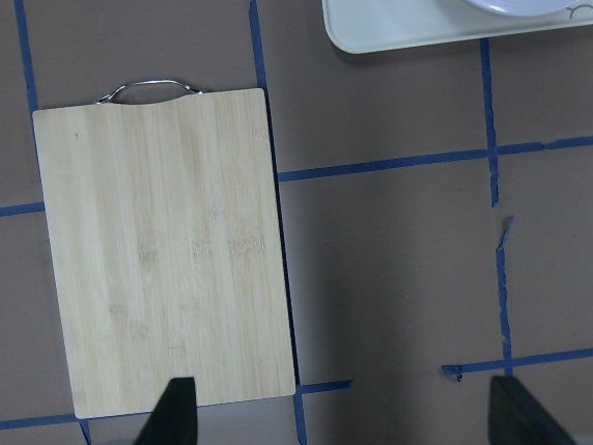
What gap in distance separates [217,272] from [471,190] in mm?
288

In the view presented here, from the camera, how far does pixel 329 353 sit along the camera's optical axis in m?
0.54

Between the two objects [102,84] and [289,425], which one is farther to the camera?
[289,425]

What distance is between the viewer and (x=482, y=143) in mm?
513

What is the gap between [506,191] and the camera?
20.38 inches

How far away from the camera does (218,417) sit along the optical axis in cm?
54.1

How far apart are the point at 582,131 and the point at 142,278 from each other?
1.633 feet

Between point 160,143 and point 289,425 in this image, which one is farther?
point 289,425

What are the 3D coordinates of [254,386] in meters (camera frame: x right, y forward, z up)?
(-0.046, 0.529, -0.179)

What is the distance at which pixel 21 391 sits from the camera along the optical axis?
0.54 m

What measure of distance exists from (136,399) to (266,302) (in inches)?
7.01

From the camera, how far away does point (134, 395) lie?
0.53 metres

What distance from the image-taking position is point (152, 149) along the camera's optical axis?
506 millimetres

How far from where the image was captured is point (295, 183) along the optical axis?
0.52m

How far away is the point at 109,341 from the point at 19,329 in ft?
0.34

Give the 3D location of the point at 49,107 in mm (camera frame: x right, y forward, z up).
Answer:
(-260, 506, 121)

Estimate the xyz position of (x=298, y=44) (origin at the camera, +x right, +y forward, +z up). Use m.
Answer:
(0.002, 0.505, 0.188)

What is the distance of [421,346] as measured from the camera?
537mm

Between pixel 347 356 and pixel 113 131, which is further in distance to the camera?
pixel 347 356

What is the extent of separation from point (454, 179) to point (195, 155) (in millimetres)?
278

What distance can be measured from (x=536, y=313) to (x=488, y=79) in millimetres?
263
